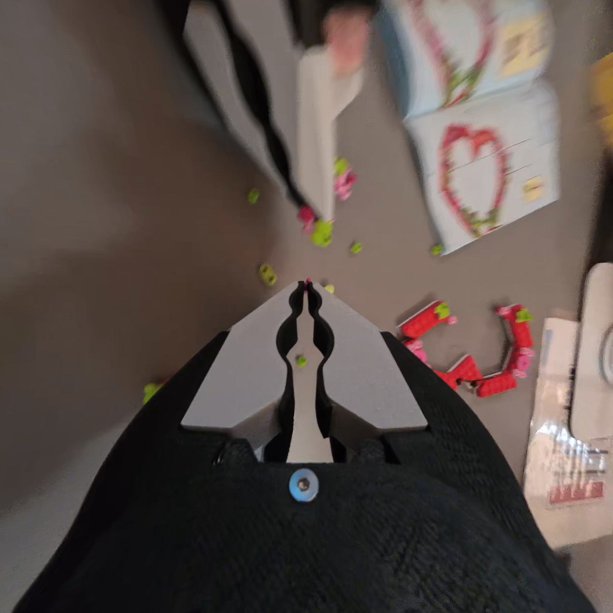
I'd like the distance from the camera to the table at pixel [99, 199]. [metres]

~0.160m

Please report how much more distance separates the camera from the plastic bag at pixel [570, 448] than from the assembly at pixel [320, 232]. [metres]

~0.191m

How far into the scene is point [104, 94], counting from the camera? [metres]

~0.156m

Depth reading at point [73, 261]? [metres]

~0.158m

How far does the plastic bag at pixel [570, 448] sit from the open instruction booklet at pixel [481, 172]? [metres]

~0.360m

